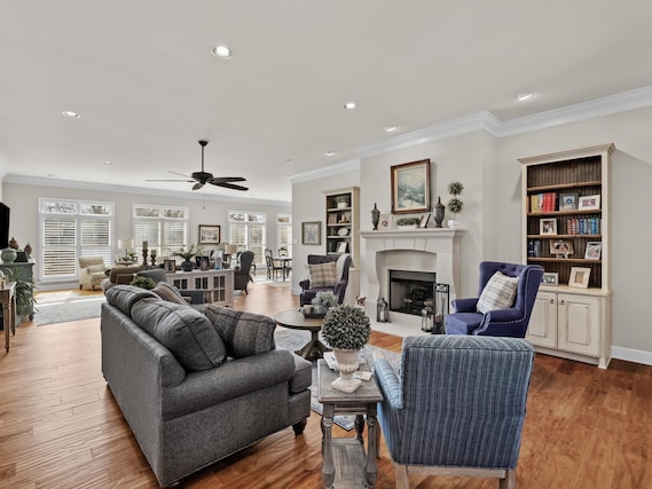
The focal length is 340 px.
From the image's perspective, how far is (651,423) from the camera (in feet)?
7.78

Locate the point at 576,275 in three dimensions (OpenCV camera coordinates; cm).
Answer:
(286, 35, 379)

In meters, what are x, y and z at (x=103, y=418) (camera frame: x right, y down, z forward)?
(-1.63, 1.28, 2.52)

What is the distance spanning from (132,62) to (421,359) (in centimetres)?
326

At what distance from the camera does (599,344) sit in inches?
134

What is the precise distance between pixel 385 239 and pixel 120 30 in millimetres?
3846

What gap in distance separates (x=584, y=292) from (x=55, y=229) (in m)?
11.0

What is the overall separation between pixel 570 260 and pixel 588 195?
0.77 metres

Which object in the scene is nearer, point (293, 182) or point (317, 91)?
point (317, 91)

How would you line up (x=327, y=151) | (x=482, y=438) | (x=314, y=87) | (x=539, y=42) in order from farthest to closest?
1. (x=327, y=151)
2. (x=314, y=87)
3. (x=539, y=42)
4. (x=482, y=438)

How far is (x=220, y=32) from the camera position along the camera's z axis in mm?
2522

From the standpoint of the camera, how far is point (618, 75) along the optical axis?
3128mm

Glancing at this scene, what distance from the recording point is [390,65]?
2.99m

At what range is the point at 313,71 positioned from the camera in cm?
310

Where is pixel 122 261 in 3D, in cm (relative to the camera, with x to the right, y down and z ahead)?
(-532, 45, 899)

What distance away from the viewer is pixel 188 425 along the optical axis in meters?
1.75

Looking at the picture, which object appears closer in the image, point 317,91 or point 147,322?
point 147,322

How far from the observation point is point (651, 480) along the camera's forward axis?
1.81 metres

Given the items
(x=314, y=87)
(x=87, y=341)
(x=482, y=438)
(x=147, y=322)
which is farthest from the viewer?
(x=87, y=341)

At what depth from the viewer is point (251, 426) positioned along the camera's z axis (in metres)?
1.98

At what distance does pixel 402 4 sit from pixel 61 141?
5.53 m

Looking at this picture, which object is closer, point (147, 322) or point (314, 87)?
point (147, 322)

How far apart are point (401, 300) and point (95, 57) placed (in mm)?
4669
